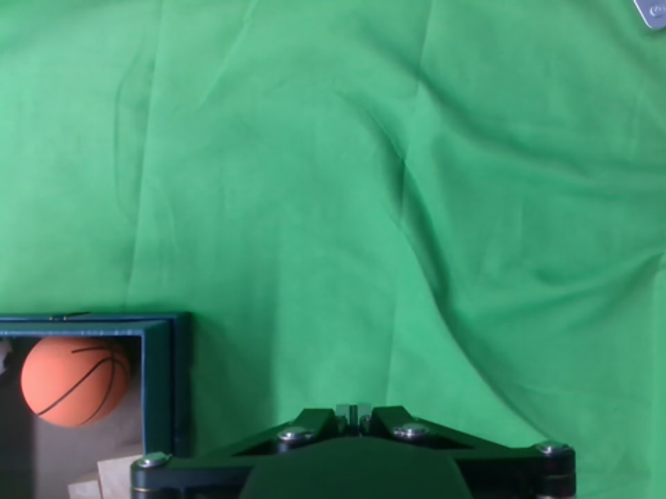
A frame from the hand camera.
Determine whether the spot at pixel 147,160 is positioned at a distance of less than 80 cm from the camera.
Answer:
yes
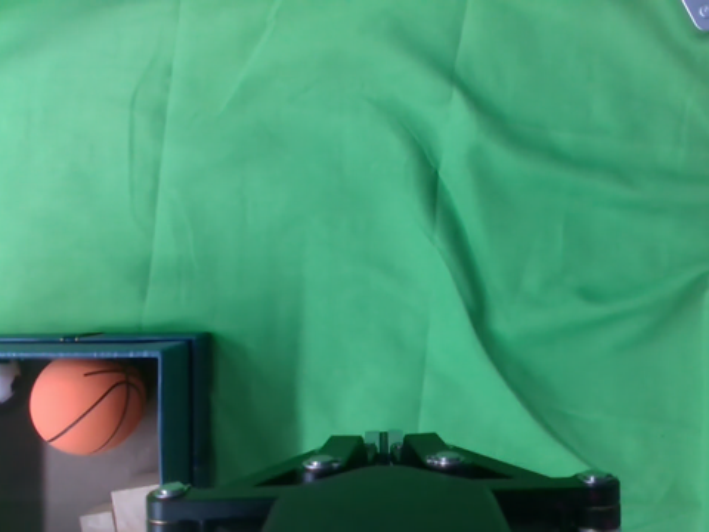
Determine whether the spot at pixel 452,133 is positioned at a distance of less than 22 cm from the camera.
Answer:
no
